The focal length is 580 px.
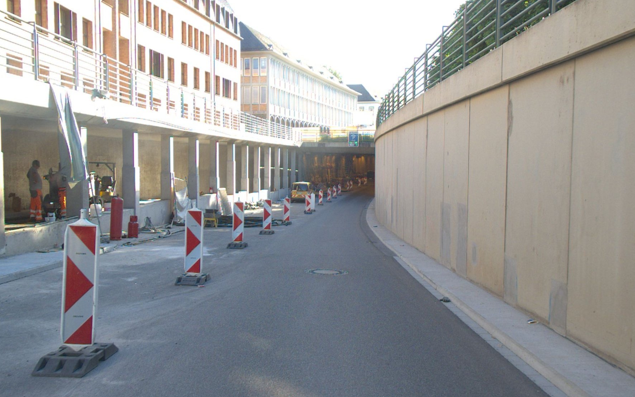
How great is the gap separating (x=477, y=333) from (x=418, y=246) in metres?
8.55

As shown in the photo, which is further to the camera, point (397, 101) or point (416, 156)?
point (397, 101)

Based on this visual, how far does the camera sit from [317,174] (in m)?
75.2

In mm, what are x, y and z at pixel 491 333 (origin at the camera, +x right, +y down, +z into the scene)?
(1925, 1431, 6429)

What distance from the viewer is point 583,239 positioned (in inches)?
224

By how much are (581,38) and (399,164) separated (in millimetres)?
14014

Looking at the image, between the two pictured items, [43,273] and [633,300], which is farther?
[43,273]

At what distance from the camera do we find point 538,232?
22.4ft

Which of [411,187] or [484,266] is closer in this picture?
[484,266]

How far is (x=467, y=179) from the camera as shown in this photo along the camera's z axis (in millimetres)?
10073

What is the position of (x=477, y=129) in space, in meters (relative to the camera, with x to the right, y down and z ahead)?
(2.61, -1.08, 9.44)

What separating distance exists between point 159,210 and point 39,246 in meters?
9.01

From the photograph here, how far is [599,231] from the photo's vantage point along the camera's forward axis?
5.38m

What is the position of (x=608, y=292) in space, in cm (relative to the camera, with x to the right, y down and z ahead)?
(260, 80, 517)

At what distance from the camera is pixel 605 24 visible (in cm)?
510

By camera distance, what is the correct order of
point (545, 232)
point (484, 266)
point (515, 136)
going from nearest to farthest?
point (545, 232) → point (515, 136) → point (484, 266)

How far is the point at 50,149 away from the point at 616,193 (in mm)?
22794

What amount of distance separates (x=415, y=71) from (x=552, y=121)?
33.2 ft

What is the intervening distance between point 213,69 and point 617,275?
6195cm

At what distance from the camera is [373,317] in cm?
731

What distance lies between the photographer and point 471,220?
980cm

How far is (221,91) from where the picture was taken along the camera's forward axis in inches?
2608

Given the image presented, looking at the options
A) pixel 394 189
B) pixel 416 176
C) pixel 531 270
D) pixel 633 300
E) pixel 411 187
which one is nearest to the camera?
pixel 633 300
